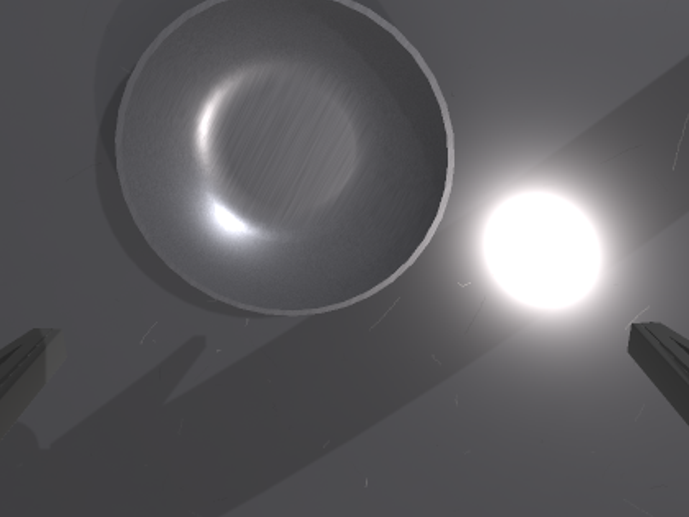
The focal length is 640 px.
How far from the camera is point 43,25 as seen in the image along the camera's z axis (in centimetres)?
30.8

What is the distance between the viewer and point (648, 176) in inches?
13.23

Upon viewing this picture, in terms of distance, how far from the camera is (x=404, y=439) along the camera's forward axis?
0.402 meters

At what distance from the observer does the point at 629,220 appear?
0.346m

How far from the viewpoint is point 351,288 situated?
12.88 inches

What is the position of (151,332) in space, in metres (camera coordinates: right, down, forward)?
(-0.112, 0.043, 0.374)

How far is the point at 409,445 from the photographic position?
1.327 feet

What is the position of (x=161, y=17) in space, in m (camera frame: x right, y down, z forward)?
(-0.088, -0.117, 0.307)

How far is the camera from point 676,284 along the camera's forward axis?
0.361 m

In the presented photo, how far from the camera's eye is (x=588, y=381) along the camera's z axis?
1.265ft
